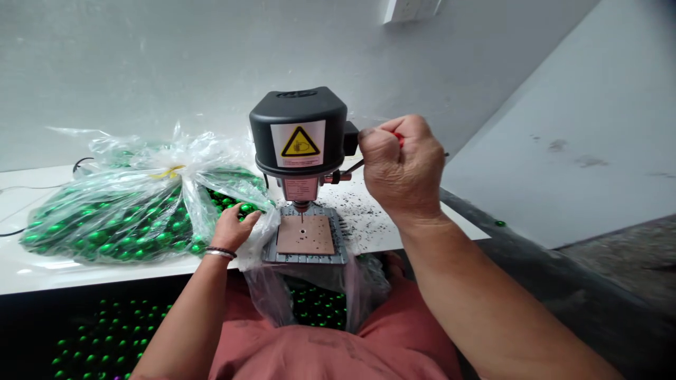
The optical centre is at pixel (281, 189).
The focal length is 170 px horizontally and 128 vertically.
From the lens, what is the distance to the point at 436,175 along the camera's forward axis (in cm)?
12.9

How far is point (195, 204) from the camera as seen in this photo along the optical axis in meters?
0.363

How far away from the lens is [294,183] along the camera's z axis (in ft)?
0.636

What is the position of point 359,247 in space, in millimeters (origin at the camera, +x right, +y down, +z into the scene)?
(164, 161, 347)

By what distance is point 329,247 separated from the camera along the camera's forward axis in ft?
1.061

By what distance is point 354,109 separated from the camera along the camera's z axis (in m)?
0.765

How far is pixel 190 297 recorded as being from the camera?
22.1 cm

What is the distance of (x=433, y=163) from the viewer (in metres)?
0.125

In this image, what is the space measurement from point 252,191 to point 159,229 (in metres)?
0.226

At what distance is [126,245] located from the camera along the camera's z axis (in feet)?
1.132

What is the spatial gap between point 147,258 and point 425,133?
0.523 meters

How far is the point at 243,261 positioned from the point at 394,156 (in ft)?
1.191

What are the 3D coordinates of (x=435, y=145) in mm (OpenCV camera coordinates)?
(117, -45, 125)

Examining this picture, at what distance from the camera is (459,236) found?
0.440 feet

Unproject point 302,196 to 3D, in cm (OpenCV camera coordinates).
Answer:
(2.7, 1.1, 21.5)

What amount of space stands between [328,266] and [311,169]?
0.300 metres

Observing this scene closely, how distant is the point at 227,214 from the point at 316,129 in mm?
272
